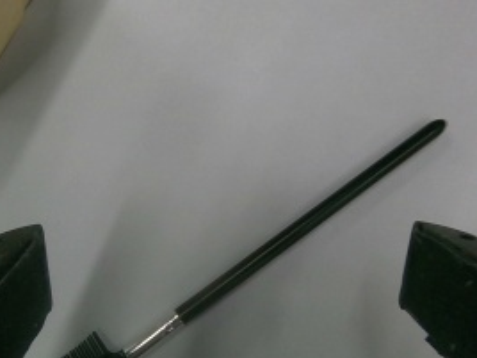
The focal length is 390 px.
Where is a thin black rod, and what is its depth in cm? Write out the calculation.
Location: (303, 227)
Edge pixels: (179, 317), (443, 123)
Span in the image = √((443 - 179)² + (317 - 123)²) = 328 px
Actual span ≈ 11.4 cm
Distance from the camera = focal length · actual span / span in the image = 390 · 11.4 / 328 = 13.6 cm
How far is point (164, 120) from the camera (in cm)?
13.7
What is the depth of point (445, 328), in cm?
7.2
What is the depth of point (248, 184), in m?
0.13
